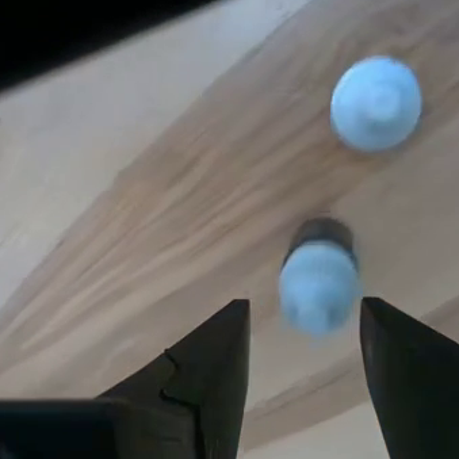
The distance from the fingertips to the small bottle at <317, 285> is 0.9cm.
